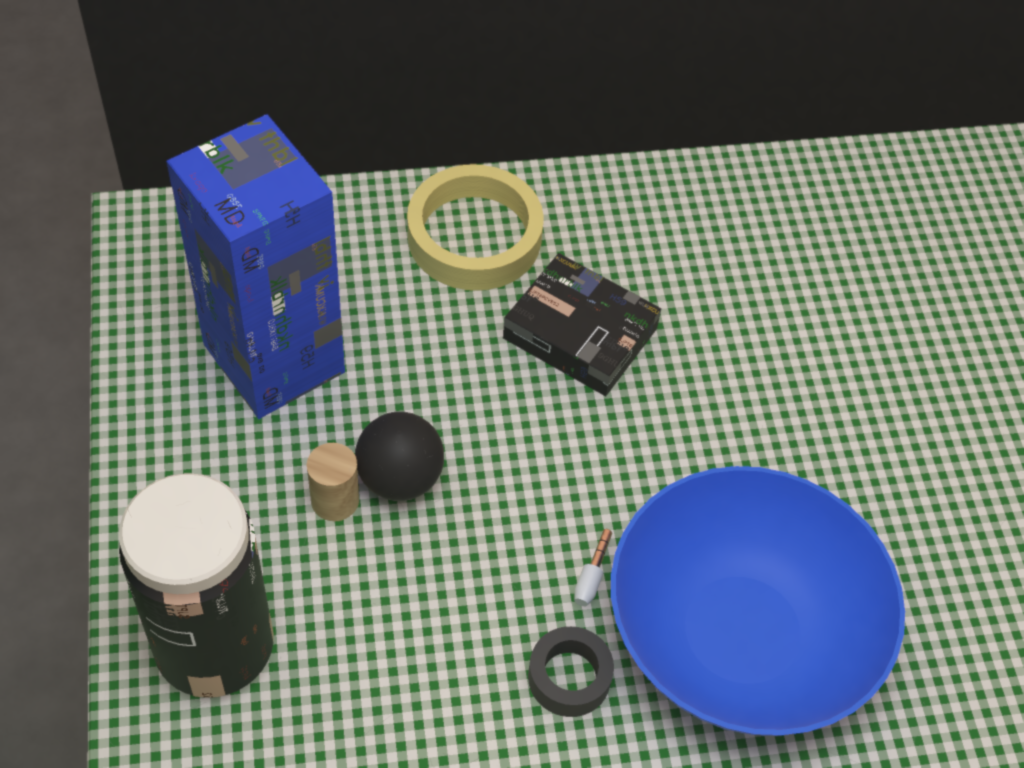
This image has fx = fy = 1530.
Input: Report the depth value at the bowl at (757, 601).
Output: 37.5 in
Input: Which is nearer in depth, the surface at (577, 336) or the surface at (674, 142)?
Output: the surface at (577, 336)
Input: what is distance of the plug at (592, 572) to the camera
Output: 37.3 in
Input: For this image, determine the depth of the surface at (265, 640).
Output: 35.1 in
Input: Estimate how far from the lens the surface at (731, 548) is.
Output: 38.0 in
Input: Who is nearer to the camera, the surface at (357, 132) or the surface at (891, 624)?
Output: the surface at (891, 624)
Input: Please tell me the depth of the surface at (83, 626) as seen from the camera.
Output: 73.4 in
